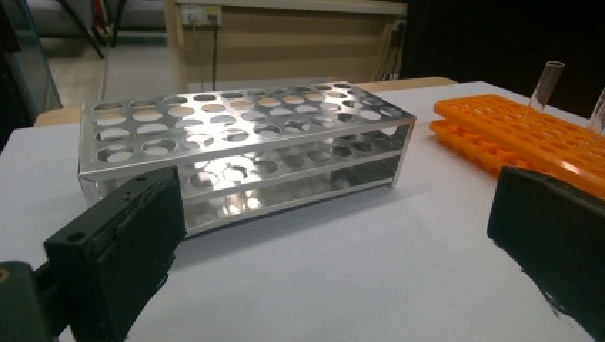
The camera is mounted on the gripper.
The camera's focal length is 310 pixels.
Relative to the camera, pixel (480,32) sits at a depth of 1287 mm.
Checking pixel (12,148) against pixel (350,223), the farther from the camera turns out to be pixel (12,148).
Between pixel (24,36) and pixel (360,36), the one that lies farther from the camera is pixel (360,36).
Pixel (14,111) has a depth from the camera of 1109 mm.
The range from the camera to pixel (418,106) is 511 mm.
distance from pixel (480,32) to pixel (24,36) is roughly 1861 mm
